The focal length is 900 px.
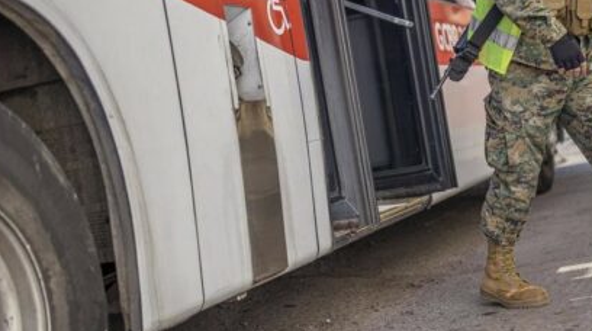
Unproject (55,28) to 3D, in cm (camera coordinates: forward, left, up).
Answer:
(232, 61, 35)

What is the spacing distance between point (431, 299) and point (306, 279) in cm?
102

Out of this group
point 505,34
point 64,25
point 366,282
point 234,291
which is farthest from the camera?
point 366,282

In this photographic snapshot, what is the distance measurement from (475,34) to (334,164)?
822 millimetres

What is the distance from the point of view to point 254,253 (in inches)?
121

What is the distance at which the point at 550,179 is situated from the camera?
7.62m

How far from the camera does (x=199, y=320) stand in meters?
4.34

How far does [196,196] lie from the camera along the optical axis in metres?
2.79

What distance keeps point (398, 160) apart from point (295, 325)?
148 centimetres

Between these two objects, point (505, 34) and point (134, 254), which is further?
point (505, 34)

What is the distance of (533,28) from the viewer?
345cm

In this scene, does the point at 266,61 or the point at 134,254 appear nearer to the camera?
the point at 134,254

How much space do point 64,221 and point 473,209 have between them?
5.15 metres

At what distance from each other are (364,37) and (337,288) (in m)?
1.47

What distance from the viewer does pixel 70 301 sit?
2.27 m

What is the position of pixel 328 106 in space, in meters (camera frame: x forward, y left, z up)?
(3.77, -0.14, 0.25)

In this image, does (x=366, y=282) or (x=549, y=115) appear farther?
(x=366, y=282)

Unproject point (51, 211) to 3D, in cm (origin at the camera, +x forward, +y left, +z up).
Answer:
(224, 59, -11)

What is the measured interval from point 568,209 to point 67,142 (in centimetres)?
471

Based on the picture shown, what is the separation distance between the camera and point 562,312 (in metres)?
3.56

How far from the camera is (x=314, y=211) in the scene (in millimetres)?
3502

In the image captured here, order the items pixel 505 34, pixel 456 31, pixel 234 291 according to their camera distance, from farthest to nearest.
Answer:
pixel 456 31 → pixel 505 34 → pixel 234 291

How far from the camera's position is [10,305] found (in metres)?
2.20
